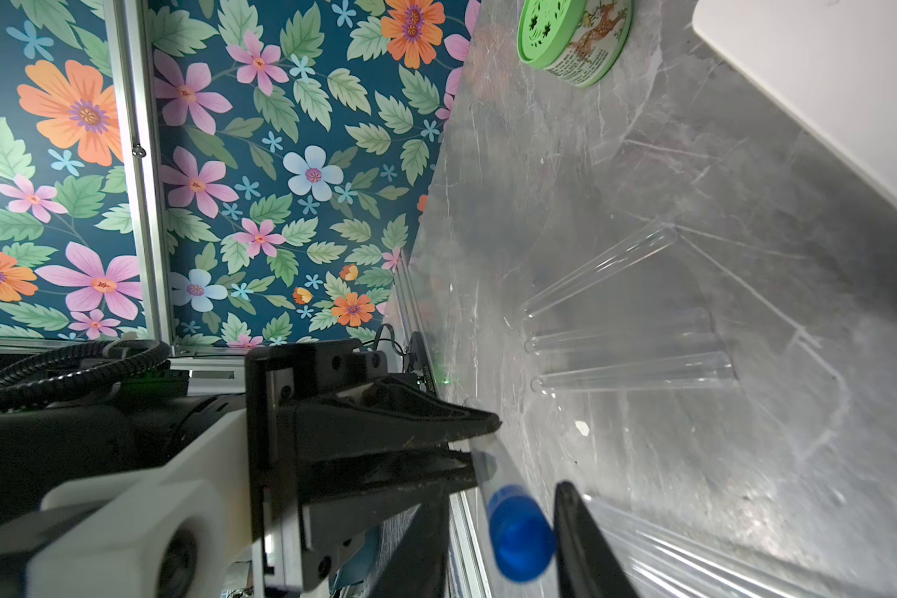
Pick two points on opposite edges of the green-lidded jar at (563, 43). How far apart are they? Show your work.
Actual size ≈ 7.4 cm
Endpoints: (518, 43), (624, 43)
Size in pixels = 624 - 518 = 106 px
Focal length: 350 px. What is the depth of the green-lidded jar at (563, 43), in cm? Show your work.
Distance from the camera = focal length * actual size / size in pixels = 350 * 7.4 / 106 = 24.4 cm
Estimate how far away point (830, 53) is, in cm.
9.9
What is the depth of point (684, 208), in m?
0.191
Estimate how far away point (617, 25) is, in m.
0.231
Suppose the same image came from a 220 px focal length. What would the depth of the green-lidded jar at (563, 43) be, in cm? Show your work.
Distance from the camera = focal length * actual size / size in pixels = 220 * 7.4 / 106 = 15.4 cm
